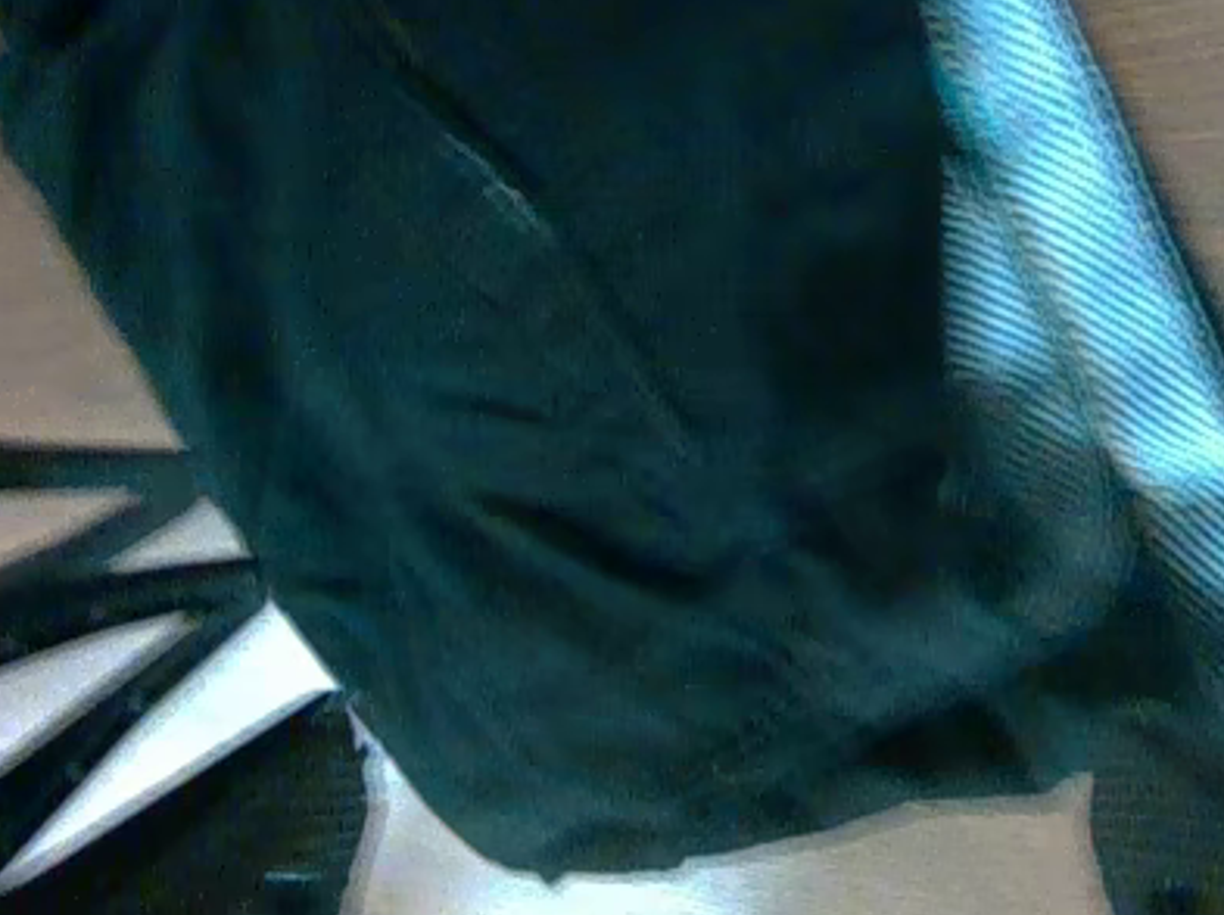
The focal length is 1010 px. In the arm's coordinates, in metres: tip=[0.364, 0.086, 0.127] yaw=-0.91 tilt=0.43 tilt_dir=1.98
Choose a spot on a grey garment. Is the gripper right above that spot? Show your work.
Grey garment: pixel (1100, 390)
Where the gripper would land: (987, 372)
Gap right in the picture ≈ 0.022 m
Gap up in the picture ≈ 0.001 m
Picture right, in the arm's axes = (cos(yaw), sin(yaw)) = (cos(-0.91), sin(-0.91)) = (0.614, -0.790)
Picture up, in the arm's axes = (-sin(yaw), cos(yaw)) = (0.790, 0.614)
Move = gap right * picture right + gap up * picture up = 0.022 * (0.614, -0.790) + 0.001 * (0.790, 0.614) = (0.014, -0.017) m
Goal = tip + move = (0.364, 0.086) + (0.014, -0.017) = (0.378, 0.069) m
Distance to move = sqrt(0.014^2 + (-0.017)^2) = 0.022 m
Lined up (within 0.02 m)? 0.022 >= 0.02, so no
